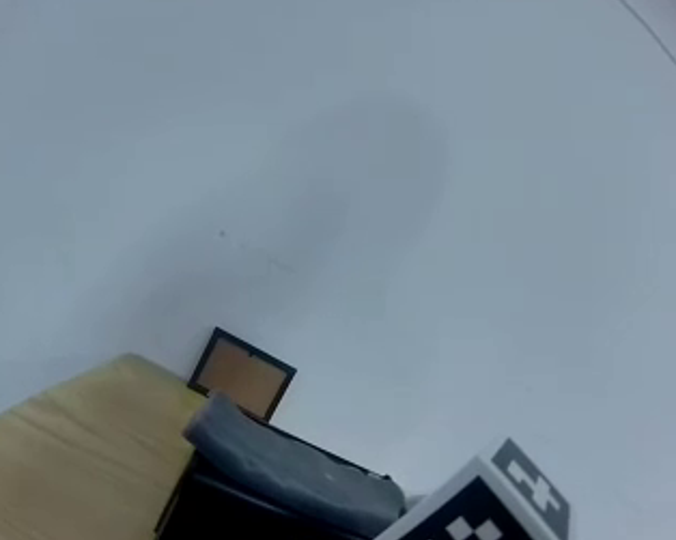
The z-distance from the camera to the spot at 257,91 is 52.3 cm.
By my estimate, the spot at 128,194 is 47.9 cm from the camera.
distance from the spot at 569,467 to the spot at 257,91 is roughly 98.5 cm
